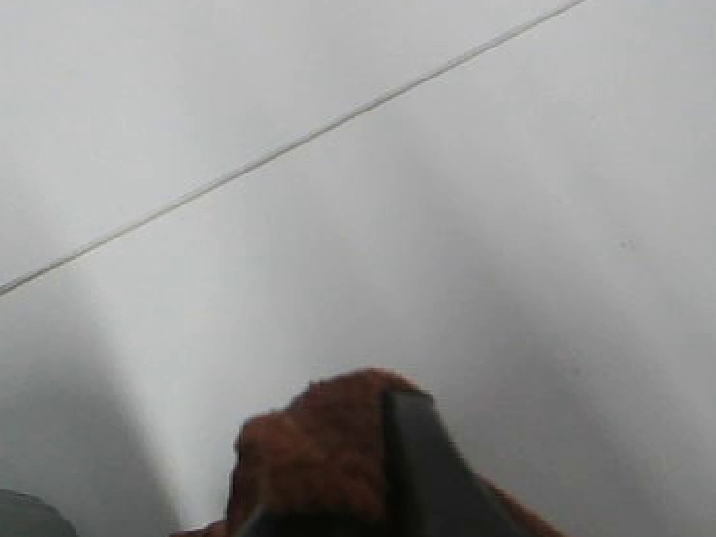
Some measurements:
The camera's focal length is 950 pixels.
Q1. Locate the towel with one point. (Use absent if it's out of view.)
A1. [315, 460]

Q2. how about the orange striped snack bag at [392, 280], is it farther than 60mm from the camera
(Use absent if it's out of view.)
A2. absent

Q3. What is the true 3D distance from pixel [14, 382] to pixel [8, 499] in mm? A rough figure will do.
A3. 86

